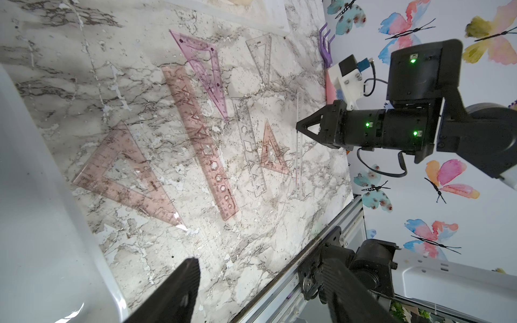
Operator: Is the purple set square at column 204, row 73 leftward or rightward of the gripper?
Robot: left
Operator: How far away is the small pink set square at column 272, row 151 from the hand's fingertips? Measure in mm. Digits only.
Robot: 270
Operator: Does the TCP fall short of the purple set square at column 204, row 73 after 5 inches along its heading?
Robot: yes
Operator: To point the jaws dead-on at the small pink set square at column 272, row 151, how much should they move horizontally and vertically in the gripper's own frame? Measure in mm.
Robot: right by 24, down by 50
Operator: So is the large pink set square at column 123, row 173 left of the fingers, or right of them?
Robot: left
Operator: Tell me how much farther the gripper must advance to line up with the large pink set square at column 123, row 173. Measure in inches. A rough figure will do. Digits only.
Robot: 4
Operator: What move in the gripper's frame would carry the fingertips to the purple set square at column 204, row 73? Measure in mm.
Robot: left by 82, up by 81, forward by 230
